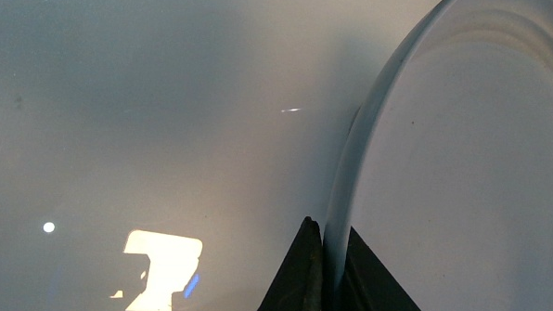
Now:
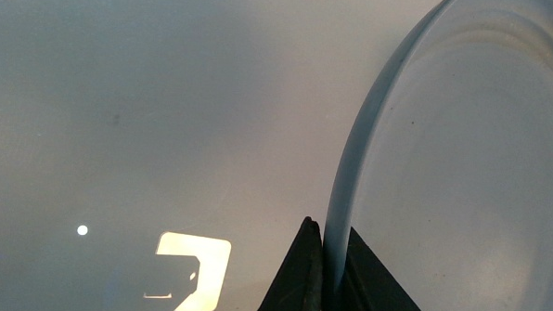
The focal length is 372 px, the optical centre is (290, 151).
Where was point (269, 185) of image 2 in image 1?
[217, 182]
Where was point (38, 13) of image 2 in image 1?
out of view
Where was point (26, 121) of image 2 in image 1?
out of view
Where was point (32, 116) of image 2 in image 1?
out of view
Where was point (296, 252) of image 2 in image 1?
on the gripper
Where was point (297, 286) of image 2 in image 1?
on the gripper
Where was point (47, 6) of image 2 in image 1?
out of view
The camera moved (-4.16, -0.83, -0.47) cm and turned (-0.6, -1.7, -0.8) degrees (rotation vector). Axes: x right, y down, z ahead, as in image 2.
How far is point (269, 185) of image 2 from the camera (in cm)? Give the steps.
Match in image 1: (217, 182)
Lens distortion: small
Corrected for the turn = (217, 182) rotated by (0.6, 1.7, 0.8) degrees = (228, 177)
Shift in x = 228 − 269 = -41 px
Pixels from centre = 228 − 290 = -62 px
Depth = (focal length × move right − pixels from centre × move ahead) ÷ shift = (372 × (-4.16) − (-62) × (-0.47)) ÷ (-41) = (-1547.52 − 29.14) ÷ (-41) = -1576.66 ÷ (-41) = 38.5 cm
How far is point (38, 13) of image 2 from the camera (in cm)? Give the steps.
Match in image 1: out of view, so can't triangulate
Depth ≈ 28.3 cm
